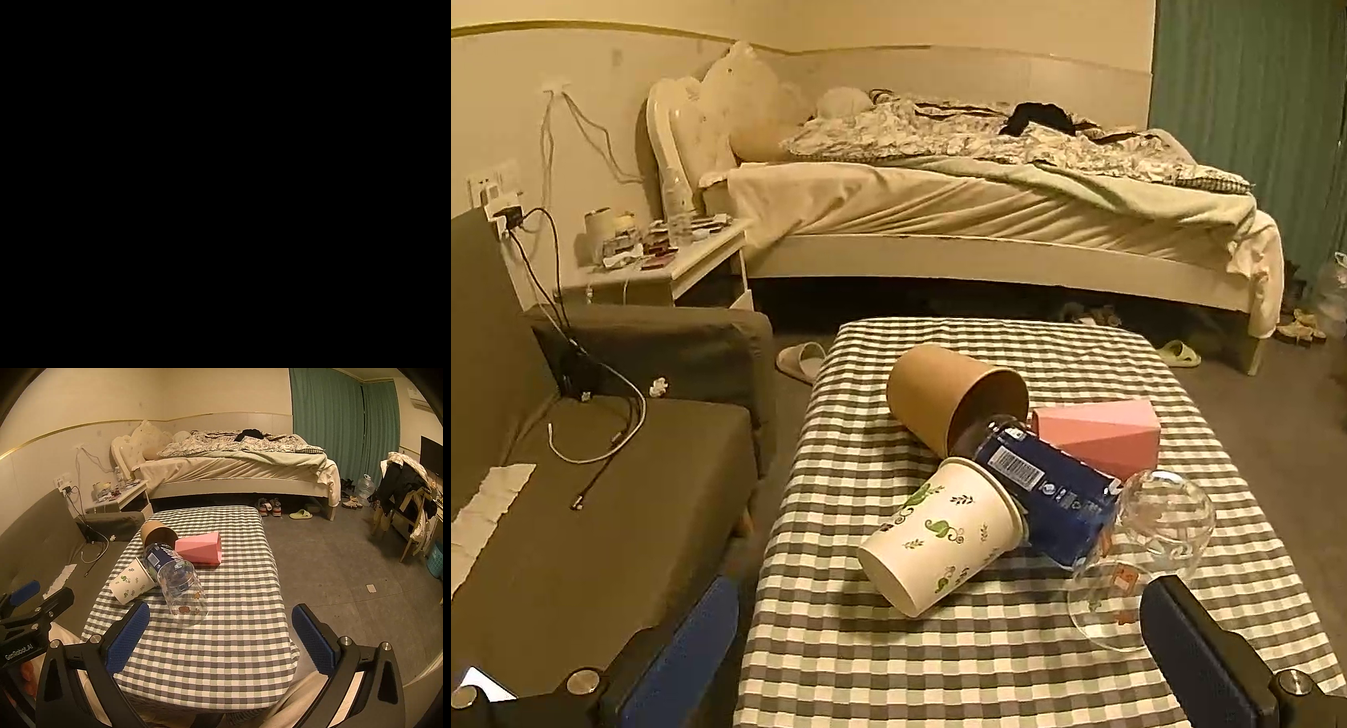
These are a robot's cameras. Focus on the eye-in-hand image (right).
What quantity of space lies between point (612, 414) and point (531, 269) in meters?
0.50

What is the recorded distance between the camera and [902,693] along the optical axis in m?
0.22

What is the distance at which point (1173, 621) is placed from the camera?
0.08 metres

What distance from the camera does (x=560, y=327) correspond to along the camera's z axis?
0.82 metres

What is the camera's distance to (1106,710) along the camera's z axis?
202 millimetres

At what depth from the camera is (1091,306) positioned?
5.451ft

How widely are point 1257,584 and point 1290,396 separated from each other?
5.349 feet

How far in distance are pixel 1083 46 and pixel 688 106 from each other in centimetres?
214.8

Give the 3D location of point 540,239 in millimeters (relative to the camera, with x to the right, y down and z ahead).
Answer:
(-877, -340, 949)

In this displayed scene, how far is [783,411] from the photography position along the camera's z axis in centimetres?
133.1

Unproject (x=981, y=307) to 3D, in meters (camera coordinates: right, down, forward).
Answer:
(0.303, -0.211, 1.802)

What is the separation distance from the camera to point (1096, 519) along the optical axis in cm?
26.0

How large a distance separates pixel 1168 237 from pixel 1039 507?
139.8cm

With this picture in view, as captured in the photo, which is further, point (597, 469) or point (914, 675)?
point (597, 469)

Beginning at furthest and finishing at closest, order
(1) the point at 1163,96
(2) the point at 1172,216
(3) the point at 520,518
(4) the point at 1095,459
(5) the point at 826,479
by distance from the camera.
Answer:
(1) the point at 1163,96 → (2) the point at 1172,216 → (3) the point at 520,518 → (5) the point at 826,479 → (4) the point at 1095,459

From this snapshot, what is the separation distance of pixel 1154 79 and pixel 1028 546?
3.09 meters

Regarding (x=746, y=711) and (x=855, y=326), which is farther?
(x=855, y=326)

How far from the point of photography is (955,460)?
0.962ft

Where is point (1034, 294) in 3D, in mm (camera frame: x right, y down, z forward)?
(491, -265, 1761)

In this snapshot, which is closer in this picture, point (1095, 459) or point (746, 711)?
point (746, 711)

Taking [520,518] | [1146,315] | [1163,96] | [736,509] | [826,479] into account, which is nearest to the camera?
[826,479]

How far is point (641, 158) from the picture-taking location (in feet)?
4.36

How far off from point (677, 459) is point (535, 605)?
0.32m
